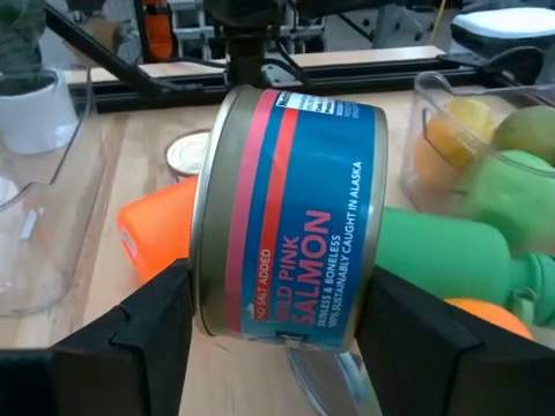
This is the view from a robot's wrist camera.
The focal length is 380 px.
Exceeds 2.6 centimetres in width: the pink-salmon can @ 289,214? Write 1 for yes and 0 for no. 1
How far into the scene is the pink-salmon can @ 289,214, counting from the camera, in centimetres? Approximately 8.5 centimetres.
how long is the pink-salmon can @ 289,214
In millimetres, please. Approximately 66 millimetres.
